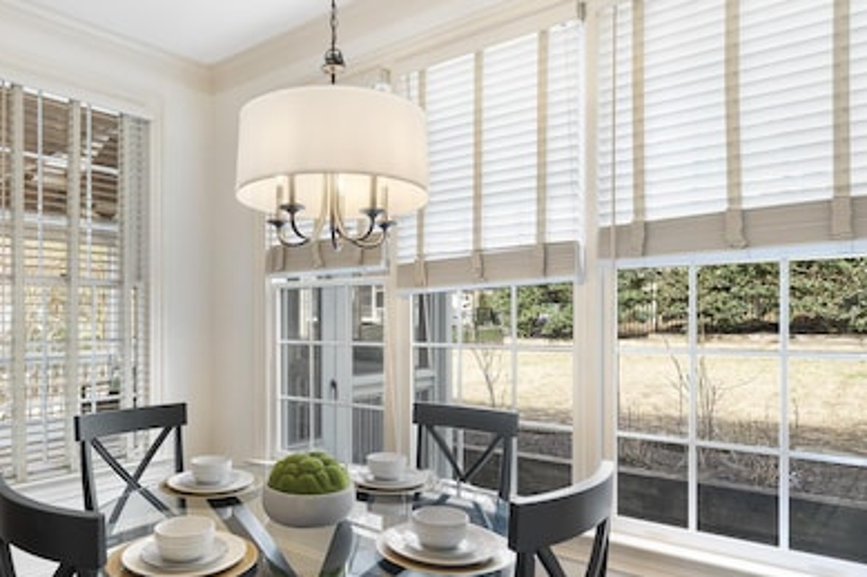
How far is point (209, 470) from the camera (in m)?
2.033
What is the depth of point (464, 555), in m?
1.498
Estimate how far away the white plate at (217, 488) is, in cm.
204.1
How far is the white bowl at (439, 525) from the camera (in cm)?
146.4
